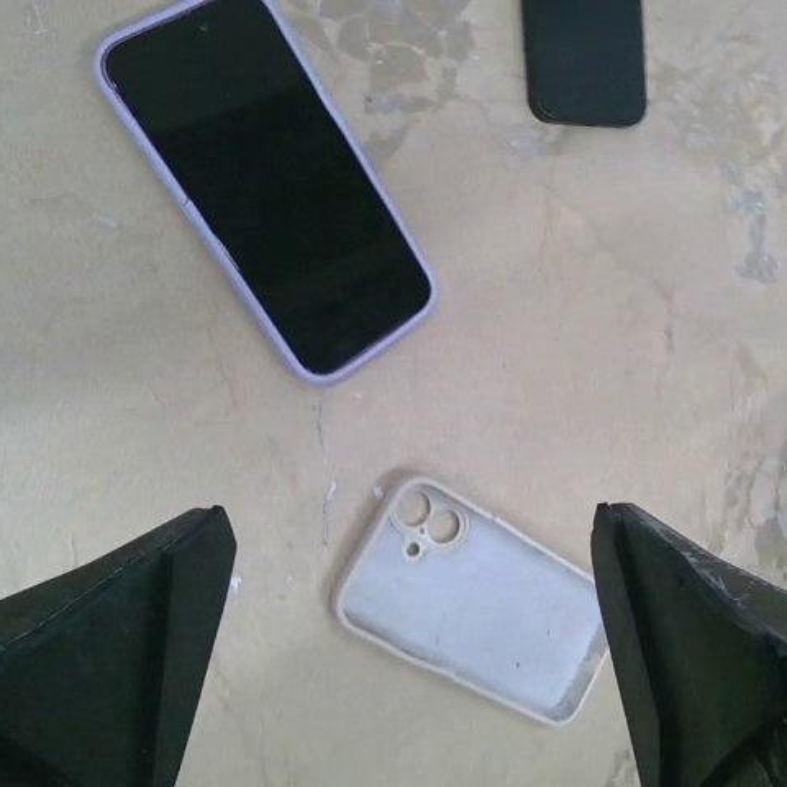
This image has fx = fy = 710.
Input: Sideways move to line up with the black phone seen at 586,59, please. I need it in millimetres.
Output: Right: 76 millimetres.
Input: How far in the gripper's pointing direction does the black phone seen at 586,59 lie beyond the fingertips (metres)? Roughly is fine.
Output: Approx. 0.28 metres.
